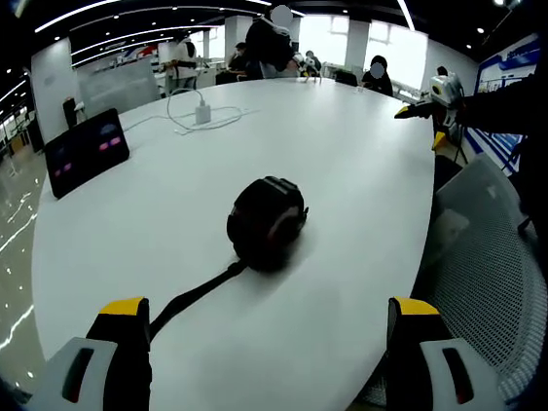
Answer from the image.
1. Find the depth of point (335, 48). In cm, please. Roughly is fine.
That's 429 cm.
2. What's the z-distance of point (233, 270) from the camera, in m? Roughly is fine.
Close to 0.22 m.
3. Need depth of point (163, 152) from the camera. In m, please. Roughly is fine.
Its depth is about 0.42 m.
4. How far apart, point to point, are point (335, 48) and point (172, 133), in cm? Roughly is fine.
It comes to 594 cm.
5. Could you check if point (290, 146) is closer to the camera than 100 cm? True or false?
true
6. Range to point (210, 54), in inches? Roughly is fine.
197 in from the camera.
